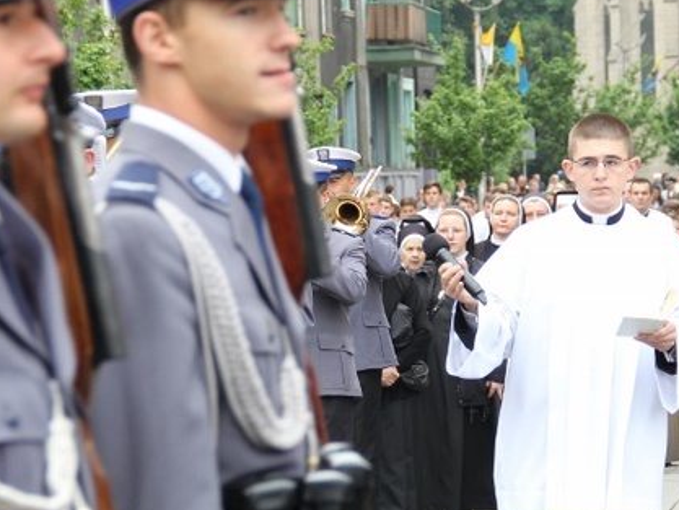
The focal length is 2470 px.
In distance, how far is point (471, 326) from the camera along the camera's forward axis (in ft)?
27.1

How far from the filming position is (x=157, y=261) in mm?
3723

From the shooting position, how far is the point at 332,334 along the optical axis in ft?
42.5

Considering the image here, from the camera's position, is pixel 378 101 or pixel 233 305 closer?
pixel 233 305

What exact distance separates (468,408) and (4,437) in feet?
39.7

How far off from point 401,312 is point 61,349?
11.3 m

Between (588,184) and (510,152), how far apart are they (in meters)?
41.9

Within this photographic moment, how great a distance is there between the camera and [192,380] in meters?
3.65

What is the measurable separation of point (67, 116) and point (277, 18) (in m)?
0.53

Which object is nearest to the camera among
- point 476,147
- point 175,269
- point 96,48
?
point 175,269

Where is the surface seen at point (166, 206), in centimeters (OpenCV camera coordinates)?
(-27, -8, 382)

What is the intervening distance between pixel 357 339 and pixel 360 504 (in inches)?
399

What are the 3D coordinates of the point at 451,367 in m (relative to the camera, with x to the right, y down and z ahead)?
(0.38, 0.38, 8.39)

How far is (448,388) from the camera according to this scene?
1500cm

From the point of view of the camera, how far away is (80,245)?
11.3ft

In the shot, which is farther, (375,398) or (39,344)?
(375,398)

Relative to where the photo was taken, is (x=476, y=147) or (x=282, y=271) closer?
(x=282, y=271)

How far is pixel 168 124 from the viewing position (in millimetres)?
3975

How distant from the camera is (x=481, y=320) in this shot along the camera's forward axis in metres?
8.18

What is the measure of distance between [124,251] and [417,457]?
1089 cm

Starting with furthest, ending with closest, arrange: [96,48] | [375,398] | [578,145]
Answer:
[96,48]
[375,398]
[578,145]

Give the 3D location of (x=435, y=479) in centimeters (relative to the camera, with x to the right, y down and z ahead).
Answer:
(57, 134, 1470)

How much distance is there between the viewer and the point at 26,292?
3.29m
